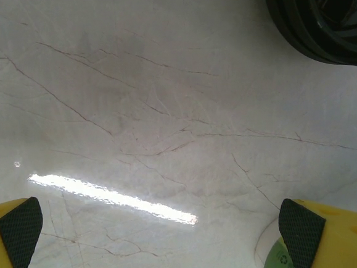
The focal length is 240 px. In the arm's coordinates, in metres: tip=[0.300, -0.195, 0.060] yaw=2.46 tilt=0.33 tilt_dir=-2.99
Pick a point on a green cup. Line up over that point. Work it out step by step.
Green cup: at (280, 256)
Spot straight below the gripper: (142, 167)
Error right in the picture ≈ 0.080 m
Error up in the picture ≈ -0.057 m
Picture right, in the arm's axes = (cos(yaw), sin(yaw)) = (cos(2.46), sin(2.46)) = (-0.777, 0.630)
Picture up, in the arm's axes = (-sin(yaw), cos(yaw)) = (-0.630, -0.777)
Move = error right * picture right + error up * picture up = 0.080 * (-0.777, 0.630) + (-0.057) * (-0.630, -0.777) = (-0.026, 0.095) m
Target = tip + move = (0.300, -0.195) + (-0.026, 0.095) = (0.274, -0.100) m
Distance to move = sqrt((-0.026)^2 + 0.095^2) = 0.098 m
Lined up already (within 0.02 m)? 0.098 >= 0.02, so no
